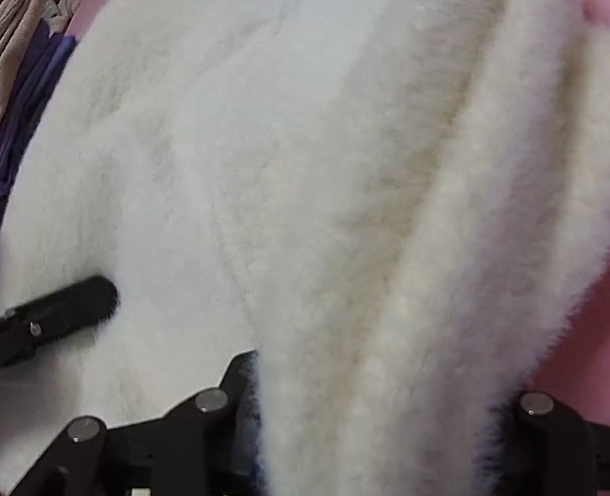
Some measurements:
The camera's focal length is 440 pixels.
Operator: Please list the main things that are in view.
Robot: Fluffy cream fabric, black gripper parts, purple fabric, beige fabric, pink surface
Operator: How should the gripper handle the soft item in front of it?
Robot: It should grasp a fold firmly and lift slowly so that the fabric does not slip or snag.
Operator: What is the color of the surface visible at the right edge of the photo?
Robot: Pink
Operator: what's the real distance the spot at pixel (94, 289) to the garment at pixel (371, 169)
[cm]
Robot: about 12.7 cm
Operator: Depth to the spot at pixel (603, 460), please. [cm]
Robot: about 5.9 cm
